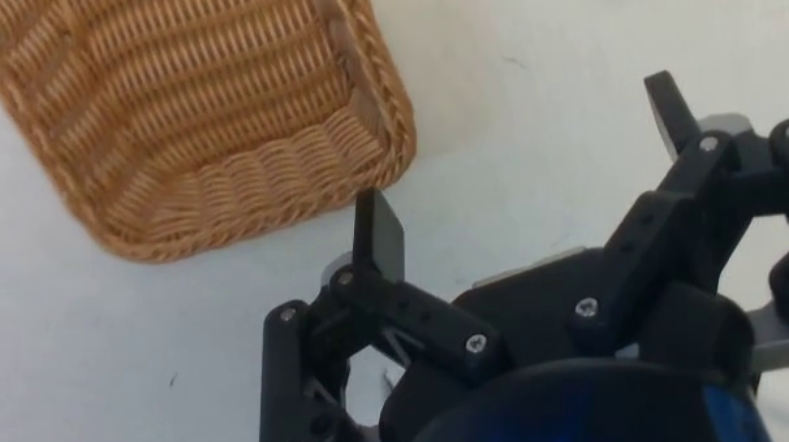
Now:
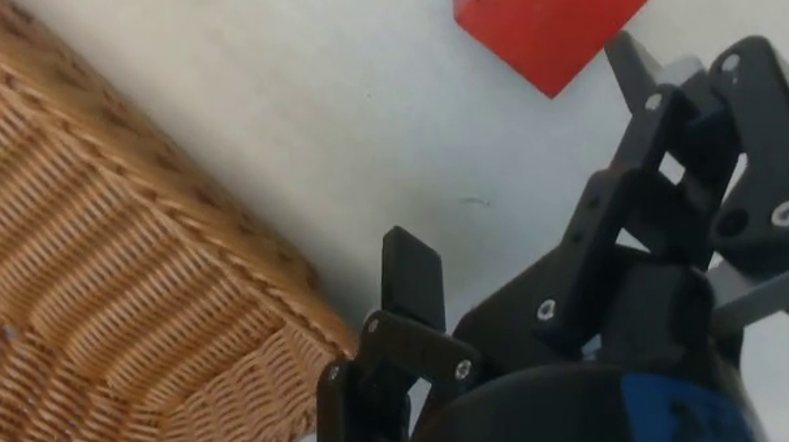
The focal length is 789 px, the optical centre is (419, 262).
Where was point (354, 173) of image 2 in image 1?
[436, 3]
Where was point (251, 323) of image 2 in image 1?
[296, 108]
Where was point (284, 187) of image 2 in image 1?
out of view
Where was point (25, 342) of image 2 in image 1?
[78, 57]
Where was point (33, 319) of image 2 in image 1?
[93, 38]
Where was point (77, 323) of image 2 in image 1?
[138, 55]
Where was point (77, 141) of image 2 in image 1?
out of view
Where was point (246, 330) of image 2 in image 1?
[287, 115]
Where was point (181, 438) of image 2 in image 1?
[189, 198]
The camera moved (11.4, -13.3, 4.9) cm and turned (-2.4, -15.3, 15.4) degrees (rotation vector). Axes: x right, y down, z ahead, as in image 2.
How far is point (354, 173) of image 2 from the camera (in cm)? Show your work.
Match in image 1: (436, 3)
Lens distortion: small
With the camera's turn undone = (436, 3) rotated by (2.4, 15.3, -15.4) degrees = (573, -66)
Parallax in y = -66 - 173 = -239 px
Pixels from centre = -66 - 262 = -328 px
Depth = (focal length × move down - pixels from centre × move ahead) / parallax = (789 × (-13.3) - (-328) × 4.9) / (-239) = (-10493.7 - (-1607.2)) / (-239) = -8886.5 / (-239) = 37.2 cm
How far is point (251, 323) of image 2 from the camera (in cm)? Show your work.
Match in image 1: (296, 108)
Lens distortion: small
With the camera's turn undone = (296, 108) rotated by (2.4, 15.3, -15.4) degrees = (465, 86)
Parallax in y = 86 - 323 = -237 px
Pixels from centre = 86 - 262 = -176 px
Depth = (focal length × move down - pixels from centre × move ahead) / parallax = (789 × (-13.3) - (-176) × 4.9) / (-237) = (-10493.7 - (-862.4)) / (-237) = -9631.3 / (-237) = 40.6 cm
